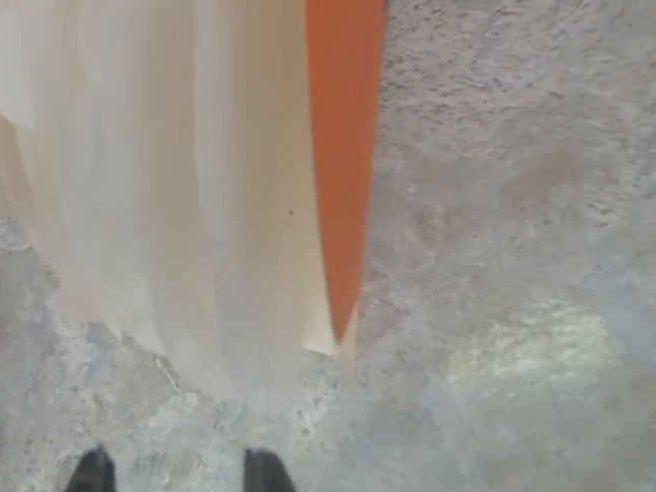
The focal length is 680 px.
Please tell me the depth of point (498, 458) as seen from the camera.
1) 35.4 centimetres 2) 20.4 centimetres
2

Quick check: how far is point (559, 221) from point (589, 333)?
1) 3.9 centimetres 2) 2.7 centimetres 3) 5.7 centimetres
2

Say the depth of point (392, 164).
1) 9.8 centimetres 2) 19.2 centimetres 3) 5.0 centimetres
2

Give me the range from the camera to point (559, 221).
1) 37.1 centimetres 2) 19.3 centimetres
2

